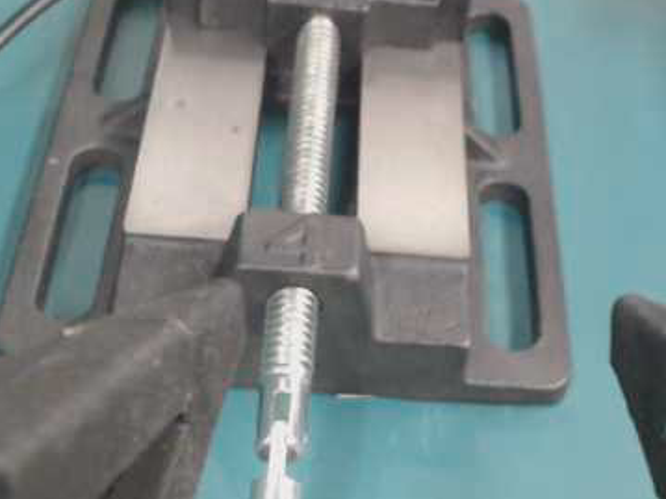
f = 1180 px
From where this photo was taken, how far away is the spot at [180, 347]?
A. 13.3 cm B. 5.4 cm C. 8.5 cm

A

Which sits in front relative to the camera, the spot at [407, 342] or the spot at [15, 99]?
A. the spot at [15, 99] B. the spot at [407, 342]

B

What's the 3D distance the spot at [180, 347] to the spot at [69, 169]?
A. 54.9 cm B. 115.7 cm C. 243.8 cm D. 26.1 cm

D

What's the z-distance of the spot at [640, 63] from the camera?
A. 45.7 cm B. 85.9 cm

A

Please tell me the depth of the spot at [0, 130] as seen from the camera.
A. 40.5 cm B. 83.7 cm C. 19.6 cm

A

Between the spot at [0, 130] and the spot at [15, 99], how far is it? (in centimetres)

1.6 cm

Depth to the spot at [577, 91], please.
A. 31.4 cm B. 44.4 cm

B

